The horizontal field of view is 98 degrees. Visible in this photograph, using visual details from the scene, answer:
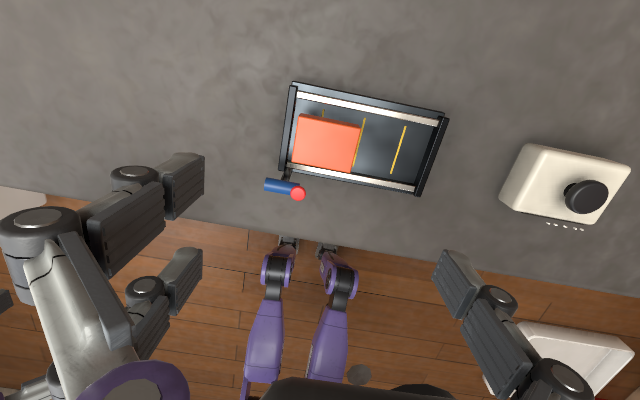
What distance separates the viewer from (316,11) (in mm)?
359

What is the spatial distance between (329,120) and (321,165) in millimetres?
58

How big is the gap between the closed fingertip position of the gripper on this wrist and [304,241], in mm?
1240

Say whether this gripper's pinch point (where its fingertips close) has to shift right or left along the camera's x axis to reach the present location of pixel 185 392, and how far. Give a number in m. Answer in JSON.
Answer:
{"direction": "left", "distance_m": 0.021}

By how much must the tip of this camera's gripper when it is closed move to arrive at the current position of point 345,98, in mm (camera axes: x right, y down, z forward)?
(34, -164, 236)

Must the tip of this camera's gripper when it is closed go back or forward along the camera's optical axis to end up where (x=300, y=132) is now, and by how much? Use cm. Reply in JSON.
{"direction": "forward", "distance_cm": 19.7}

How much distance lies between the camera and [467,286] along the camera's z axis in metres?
0.13

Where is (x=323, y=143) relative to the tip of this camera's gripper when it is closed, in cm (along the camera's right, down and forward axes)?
(0.3, -9.5, 20.3)

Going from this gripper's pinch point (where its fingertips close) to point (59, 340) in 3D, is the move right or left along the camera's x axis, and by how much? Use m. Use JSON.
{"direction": "left", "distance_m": 0.048}

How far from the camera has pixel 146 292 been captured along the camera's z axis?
0.12 metres

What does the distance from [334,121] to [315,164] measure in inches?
2.34

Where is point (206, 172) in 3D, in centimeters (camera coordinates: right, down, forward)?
(-18.4, -4.5, 45.3)

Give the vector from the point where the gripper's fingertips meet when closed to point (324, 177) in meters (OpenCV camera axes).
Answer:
(0.005, -0.059, 0.285)

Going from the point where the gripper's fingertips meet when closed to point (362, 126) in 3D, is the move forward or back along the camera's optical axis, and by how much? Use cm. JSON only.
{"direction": "forward", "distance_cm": 25.0}

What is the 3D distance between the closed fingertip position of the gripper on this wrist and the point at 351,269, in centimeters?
78.9

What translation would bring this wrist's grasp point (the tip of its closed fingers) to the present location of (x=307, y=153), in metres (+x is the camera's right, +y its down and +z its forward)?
(-0.018, -0.083, 0.208)

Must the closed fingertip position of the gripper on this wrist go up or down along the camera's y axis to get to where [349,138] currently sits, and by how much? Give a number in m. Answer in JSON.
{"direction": "up", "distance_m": 0.101}

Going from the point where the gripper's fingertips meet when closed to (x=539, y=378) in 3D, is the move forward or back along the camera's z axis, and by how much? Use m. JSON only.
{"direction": "back", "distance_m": 0.062}

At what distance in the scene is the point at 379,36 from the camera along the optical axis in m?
0.37

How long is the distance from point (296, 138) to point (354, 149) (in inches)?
2.95
